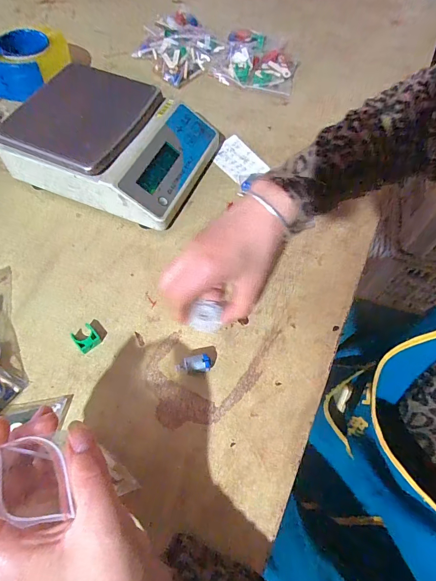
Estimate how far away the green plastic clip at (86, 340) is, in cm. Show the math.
Edges: (76, 348), (99, 332)
Real size: about 2.9 cm
Apparent size = sqrt((99 - 76)^2 + (348 - 332)^2) = 28 px
Focal length: about 330 px
Distance from the camera = focal length * real size / apparent size = 330 * 2.9 / 28 = 34.2 cm
